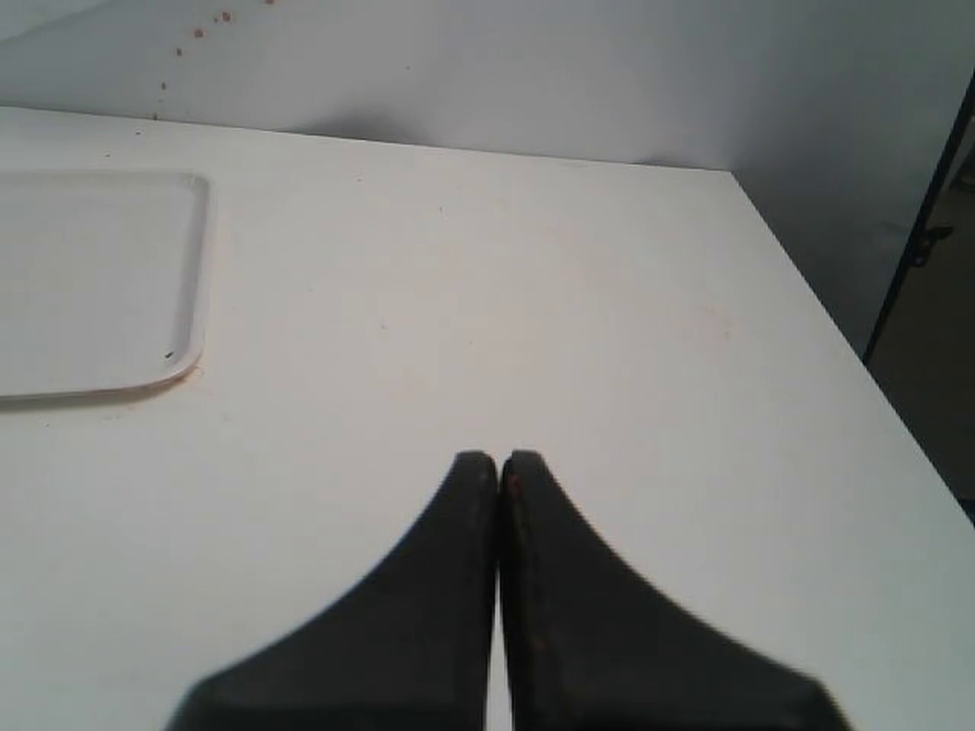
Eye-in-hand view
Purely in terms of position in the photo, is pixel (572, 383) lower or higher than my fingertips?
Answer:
higher
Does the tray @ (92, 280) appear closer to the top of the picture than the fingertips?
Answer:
yes
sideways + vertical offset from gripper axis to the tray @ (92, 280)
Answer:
9.4 in to the left; 2.3 in down
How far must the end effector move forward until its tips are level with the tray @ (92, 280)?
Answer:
13.7 in
